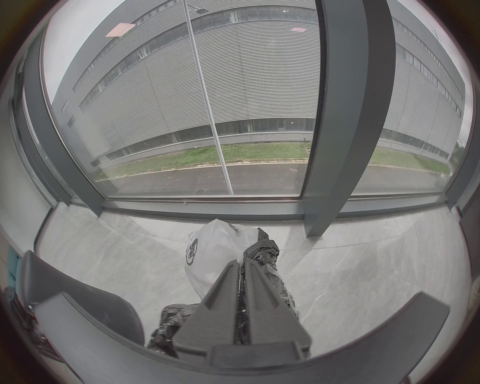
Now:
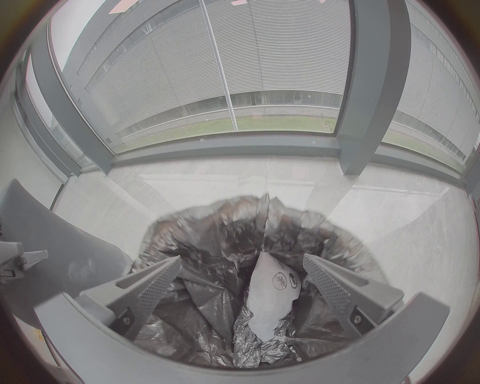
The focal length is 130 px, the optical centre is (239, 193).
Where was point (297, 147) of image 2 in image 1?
[265, 215]
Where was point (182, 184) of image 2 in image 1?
[170, 245]
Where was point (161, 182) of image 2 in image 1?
[151, 239]
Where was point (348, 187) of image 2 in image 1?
[309, 249]
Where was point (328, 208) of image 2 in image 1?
[287, 271]
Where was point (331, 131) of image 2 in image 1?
[298, 194]
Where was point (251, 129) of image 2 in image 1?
[227, 196]
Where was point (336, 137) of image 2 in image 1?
[302, 200]
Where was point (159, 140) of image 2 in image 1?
[147, 195]
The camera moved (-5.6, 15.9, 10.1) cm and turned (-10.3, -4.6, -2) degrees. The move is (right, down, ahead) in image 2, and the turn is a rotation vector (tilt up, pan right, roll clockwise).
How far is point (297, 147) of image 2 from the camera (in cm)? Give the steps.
Same point in image 1: (265, 215)
Lens distortion: too large to triangulate
Estimated depth ≈ 41.5 cm
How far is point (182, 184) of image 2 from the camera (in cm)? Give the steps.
Same point in image 1: (170, 245)
Lens distortion: too large to triangulate
Estimated depth ≈ 47.9 cm
